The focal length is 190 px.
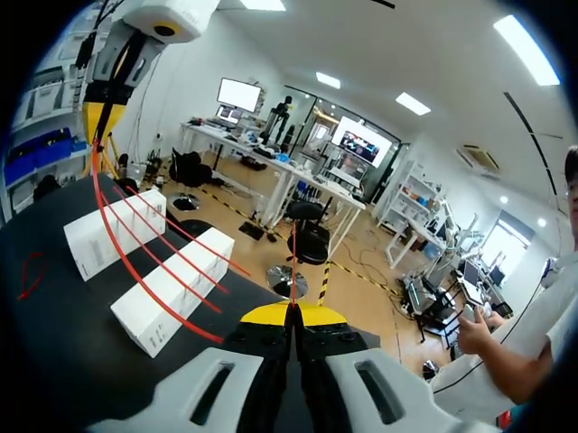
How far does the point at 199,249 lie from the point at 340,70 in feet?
12.969

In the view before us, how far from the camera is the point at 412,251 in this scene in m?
3.765

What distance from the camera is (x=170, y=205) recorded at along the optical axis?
1713mm

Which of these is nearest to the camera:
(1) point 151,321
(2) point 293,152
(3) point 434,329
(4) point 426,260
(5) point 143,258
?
(1) point 151,321

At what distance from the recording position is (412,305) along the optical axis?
1815 millimetres

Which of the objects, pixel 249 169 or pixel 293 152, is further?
pixel 293 152

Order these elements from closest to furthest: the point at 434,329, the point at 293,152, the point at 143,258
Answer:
1. the point at 143,258
2. the point at 434,329
3. the point at 293,152

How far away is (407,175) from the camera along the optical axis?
11.639ft

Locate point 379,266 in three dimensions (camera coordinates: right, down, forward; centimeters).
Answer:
(125.0, 66.3, 251.7)

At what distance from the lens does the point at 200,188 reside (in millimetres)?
2248

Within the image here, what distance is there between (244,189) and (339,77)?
3.156m

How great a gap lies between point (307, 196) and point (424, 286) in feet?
7.255

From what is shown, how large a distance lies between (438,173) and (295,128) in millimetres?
4117

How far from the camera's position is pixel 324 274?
6.180ft

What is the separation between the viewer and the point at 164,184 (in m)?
1.937

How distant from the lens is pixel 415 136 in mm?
3526

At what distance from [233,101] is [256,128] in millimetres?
2185

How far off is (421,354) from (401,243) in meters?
2.939

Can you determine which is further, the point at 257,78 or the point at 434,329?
the point at 257,78

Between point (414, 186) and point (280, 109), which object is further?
point (414, 186)

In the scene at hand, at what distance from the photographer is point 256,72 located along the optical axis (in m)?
3.301

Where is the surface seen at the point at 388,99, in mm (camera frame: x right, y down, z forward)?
(1904, -2433, 2897)

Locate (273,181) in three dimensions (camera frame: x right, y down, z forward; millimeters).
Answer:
(-400, -764, 3645)
